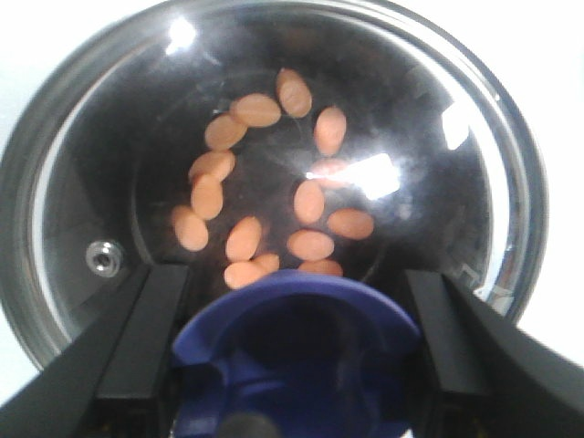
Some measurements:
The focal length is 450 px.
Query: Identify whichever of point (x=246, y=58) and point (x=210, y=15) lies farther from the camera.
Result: point (x=246, y=58)
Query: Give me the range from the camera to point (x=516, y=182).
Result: 21.7 cm
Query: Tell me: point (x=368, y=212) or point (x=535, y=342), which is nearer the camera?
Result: point (x=535, y=342)
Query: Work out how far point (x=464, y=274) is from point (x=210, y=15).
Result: 17.1 cm
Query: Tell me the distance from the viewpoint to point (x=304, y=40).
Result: 22.3 cm
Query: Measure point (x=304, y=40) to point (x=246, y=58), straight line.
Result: 3.0 cm
